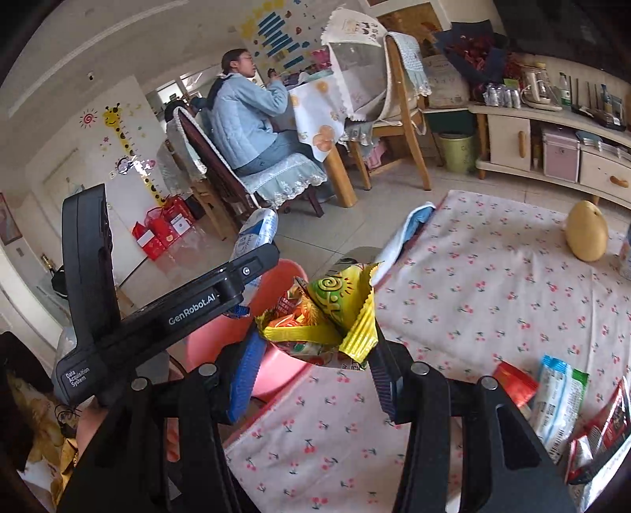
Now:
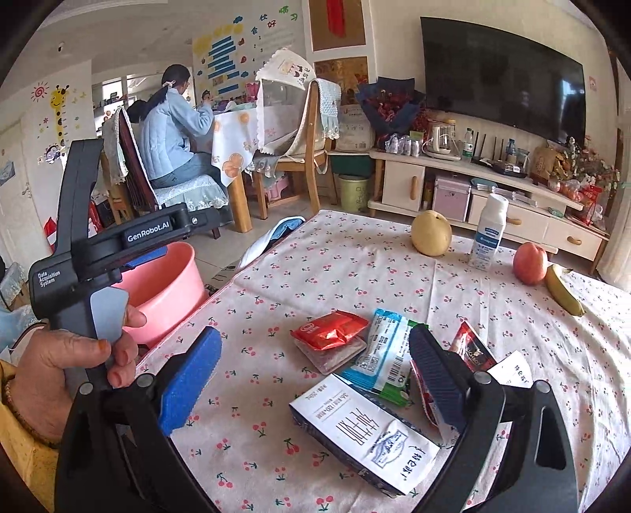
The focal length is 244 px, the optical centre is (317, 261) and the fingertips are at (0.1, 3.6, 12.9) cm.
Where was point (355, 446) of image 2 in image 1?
out of view
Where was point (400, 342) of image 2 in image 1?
[564, 408]
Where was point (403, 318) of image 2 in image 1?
[568, 368]
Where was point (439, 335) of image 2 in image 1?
[596, 385]
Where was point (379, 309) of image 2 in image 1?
[546, 356]
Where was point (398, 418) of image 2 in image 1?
out of view
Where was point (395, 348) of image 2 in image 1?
[560, 419]
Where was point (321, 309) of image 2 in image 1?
[481, 356]
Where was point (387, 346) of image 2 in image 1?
[553, 418]
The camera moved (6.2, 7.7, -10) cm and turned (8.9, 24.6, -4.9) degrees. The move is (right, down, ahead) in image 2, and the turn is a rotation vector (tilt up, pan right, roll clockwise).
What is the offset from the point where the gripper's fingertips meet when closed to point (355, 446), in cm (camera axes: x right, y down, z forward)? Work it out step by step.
Same point in image 1: out of view, so can't triangulate
Depth by eye ~ 15.0 cm
Right of the camera ~ 3.0 cm
Down from the camera ~ 14.6 cm
Offset = (right, down, depth) - fingertips = (3.0, 14.6, 15.0) - (0.1, 3.6, 12.9) = (2.9, 11.0, 2.1) cm
Would closing now pinch that exact spot? no
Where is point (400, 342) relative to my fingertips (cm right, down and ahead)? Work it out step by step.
Same point in image 1: (564, 408)
Lens distortion: too large to triangulate
Depth by eye ~ 25.2 cm
Right of the camera ~ 9.3 cm
Down from the camera ~ 9.1 cm
Offset = (right, down, depth) - fingertips = (9.3, 9.1, 25.2) - (0.1, 3.6, 12.9) = (9.2, 5.5, 12.3) cm
Would closing now pinch that exact spot? no
